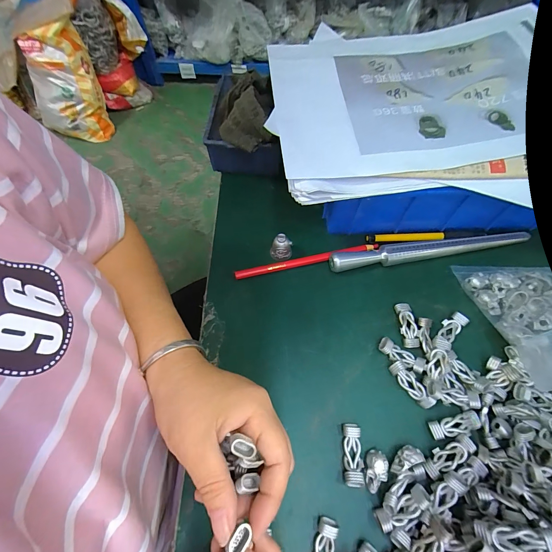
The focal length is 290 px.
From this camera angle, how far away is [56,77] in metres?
1.691

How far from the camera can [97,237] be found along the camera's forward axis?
9.58 inches

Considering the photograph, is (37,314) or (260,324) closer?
(37,314)

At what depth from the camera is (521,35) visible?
0.324 metres

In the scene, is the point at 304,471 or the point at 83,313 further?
the point at 304,471

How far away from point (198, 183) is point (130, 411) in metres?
1.420

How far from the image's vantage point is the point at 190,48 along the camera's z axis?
2.079 metres

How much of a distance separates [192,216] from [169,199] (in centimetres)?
19.6

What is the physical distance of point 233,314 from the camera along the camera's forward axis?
1.041 feet

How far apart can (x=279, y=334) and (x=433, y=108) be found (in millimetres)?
283

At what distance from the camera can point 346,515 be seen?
238mm

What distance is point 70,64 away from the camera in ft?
5.578

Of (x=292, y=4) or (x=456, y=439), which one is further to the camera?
(x=292, y=4)

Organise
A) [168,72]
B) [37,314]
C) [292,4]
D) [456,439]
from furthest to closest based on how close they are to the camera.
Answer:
[168,72] > [292,4] > [456,439] > [37,314]

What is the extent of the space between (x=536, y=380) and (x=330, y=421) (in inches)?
7.54

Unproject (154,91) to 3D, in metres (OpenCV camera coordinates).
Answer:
(-0.862, -1.307, 2.088)

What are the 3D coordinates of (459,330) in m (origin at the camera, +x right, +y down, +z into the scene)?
(0.188, 0.056, 0.302)

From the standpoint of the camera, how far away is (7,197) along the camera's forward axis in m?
0.145

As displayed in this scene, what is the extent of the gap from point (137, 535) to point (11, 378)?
0.150 m

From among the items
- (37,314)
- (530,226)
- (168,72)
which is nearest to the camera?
(37,314)

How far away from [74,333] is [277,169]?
30.5cm

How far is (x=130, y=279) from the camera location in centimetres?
25.0

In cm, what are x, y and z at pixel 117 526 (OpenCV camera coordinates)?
(-10.3, 16.2, 19.1)
